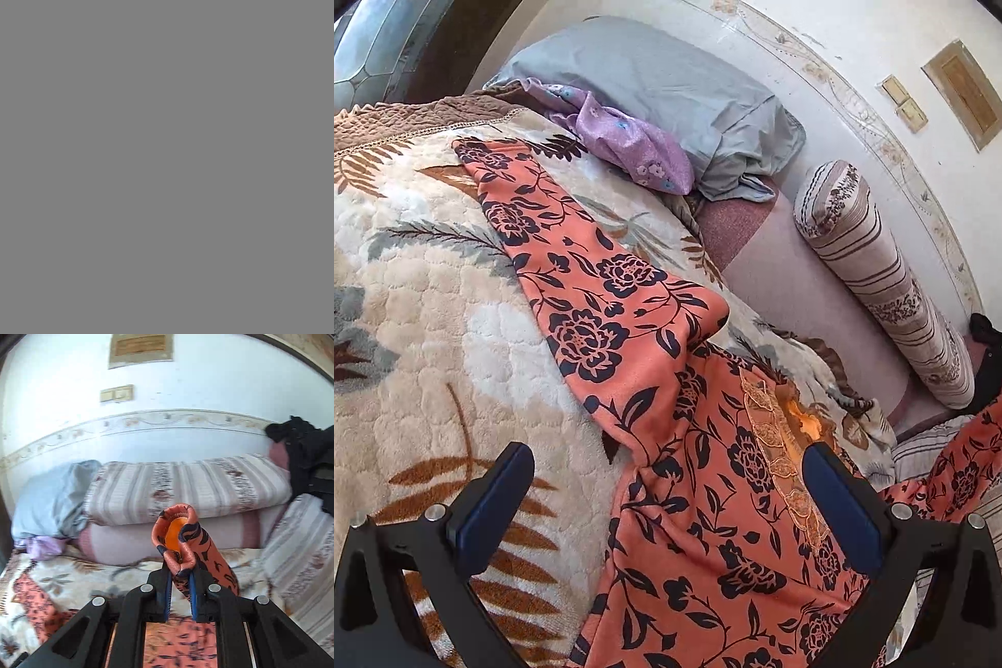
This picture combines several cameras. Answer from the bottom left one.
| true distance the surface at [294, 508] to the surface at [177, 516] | 56.0 centimeters |
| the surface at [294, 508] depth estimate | 44.3 centimeters |
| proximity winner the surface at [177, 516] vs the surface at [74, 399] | the surface at [177, 516] |
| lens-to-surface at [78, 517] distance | 61.7 centimeters |
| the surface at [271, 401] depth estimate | 60.7 centimeters |
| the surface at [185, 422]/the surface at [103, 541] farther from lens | the surface at [185, 422] |
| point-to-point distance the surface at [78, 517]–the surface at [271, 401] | 115.2 centimeters |
